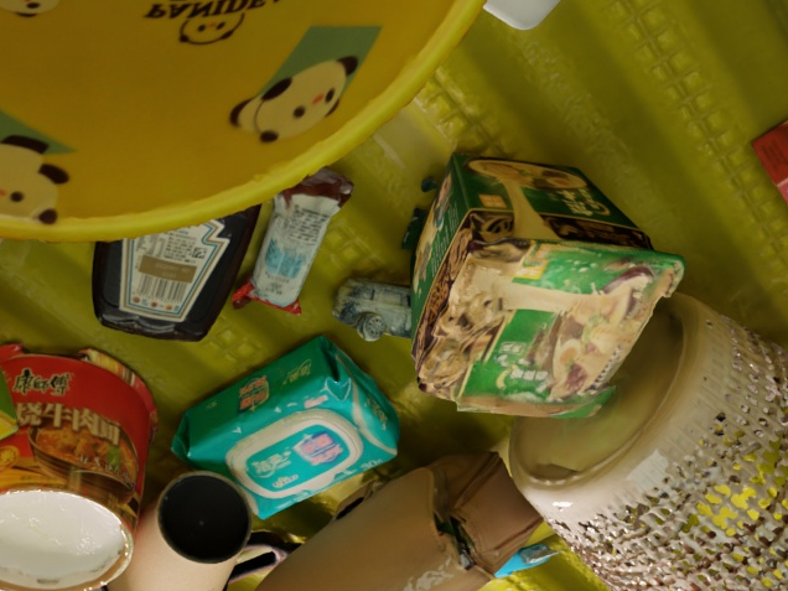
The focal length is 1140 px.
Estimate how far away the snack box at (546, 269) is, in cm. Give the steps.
Endpoints: (412, 278), (683, 278)
Actual size ≈ 14.6 cm
Size in the image = 683 − 412 = 271 px
Distance from the camera = focal length × actual size ÷ size in the image = 1140 × 14.6 ÷ 271 = 61.4 cm
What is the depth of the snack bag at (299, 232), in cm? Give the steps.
Endpoints: (327, 168), (267, 305)
Actual size ≈ 8.4 cm
Size in the image = √((327 − 267)² + (305 − 168)²) = 150 px
Distance from the camera = focal length × actual size ÷ size in the image = 1140 × 8.4 ÷ 150 = 63.8 cm
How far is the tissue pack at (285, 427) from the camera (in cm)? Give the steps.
Endpoints: (192, 466), (364, 371)
Actual size ≈ 12.7 cm
Size in the image = √((364 − 192)² + (466 − 371)²) = 196 px
Distance from the camera = focal length × actual size ÷ size in the image = 1140 × 12.7 ÷ 196 = 73.9 cm
